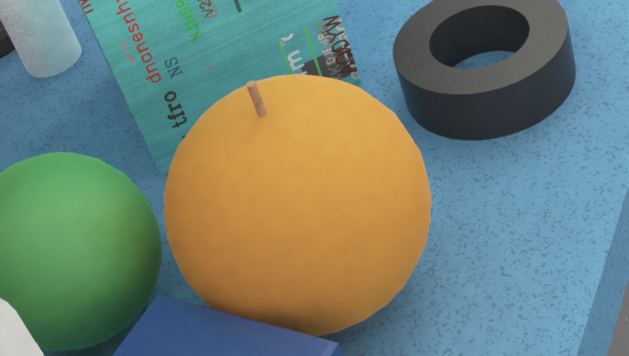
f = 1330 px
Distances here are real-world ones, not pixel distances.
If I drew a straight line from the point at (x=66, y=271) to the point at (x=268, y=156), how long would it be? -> 2.6 inches
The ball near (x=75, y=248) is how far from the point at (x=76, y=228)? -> 0.2 inches
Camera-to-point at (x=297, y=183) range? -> 12.9 inches
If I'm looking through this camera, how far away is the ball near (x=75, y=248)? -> 14.0 inches
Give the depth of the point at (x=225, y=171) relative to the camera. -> 13.2 inches
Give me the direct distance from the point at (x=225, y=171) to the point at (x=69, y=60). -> 7.3 inches
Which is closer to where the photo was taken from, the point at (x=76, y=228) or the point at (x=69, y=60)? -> the point at (x=76, y=228)
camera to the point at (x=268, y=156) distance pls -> 13.1 inches
